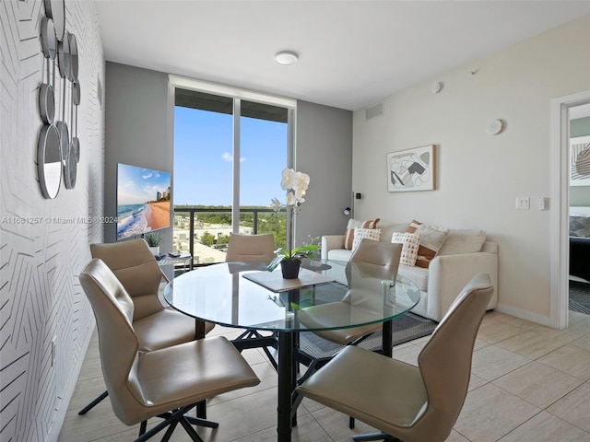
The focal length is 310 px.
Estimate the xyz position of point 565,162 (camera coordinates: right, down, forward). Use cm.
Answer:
(243, -53, 280)

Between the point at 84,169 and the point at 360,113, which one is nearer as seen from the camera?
the point at 84,169

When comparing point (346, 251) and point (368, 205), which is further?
point (368, 205)

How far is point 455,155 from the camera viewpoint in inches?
147

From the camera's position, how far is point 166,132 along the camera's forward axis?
396 cm

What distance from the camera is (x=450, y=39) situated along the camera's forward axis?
3.06 meters

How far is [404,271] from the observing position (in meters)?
3.28

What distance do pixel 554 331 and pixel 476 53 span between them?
2869 mm

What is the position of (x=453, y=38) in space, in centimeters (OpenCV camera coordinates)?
(154, -178, 304)

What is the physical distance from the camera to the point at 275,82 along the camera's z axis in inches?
164

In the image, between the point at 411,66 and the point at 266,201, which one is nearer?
the point at 411,66

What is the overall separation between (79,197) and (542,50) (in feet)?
13.6

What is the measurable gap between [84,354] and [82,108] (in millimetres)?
1754

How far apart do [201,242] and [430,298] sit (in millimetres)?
3097

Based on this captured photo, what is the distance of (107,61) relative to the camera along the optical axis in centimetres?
360

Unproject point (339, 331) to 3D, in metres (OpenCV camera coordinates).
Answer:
(0.24, 0.60, 1.68)

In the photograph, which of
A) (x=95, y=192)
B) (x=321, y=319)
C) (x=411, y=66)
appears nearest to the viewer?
(x=321, y=319)

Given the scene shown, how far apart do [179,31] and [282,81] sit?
149 centimetres

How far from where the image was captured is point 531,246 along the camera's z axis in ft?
9.98

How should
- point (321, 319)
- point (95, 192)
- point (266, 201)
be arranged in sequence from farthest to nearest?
point (266, 201) → point (95, 192) → point (321, 319)

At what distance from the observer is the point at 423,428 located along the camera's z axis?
0.98m

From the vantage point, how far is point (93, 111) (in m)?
2.64

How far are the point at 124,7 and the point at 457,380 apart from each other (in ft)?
11.3
